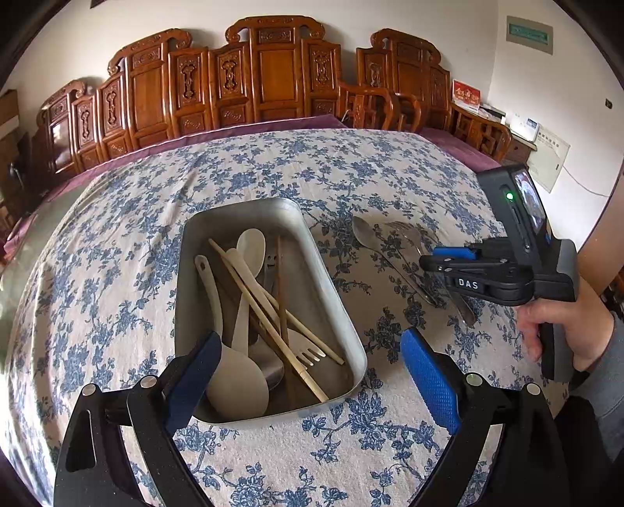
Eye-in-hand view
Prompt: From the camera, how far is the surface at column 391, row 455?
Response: 13.3 centimetres.

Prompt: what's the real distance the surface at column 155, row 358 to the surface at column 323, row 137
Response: 59.6 centimetres.

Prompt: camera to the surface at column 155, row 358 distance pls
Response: 17.7 centimetres.

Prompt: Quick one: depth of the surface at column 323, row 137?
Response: 56.0 centimetres.

